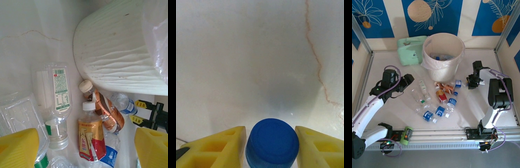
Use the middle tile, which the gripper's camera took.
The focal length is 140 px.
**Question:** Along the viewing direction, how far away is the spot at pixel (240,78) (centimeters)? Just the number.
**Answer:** 9.3

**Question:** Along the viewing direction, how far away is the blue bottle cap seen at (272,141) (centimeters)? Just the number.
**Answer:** 7.5

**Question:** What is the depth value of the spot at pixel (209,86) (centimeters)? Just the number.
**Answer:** 10.6

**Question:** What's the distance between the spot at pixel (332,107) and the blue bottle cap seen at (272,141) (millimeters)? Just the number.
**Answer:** 45

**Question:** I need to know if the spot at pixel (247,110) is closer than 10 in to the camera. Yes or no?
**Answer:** yes

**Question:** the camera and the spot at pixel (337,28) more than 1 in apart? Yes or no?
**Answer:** yes

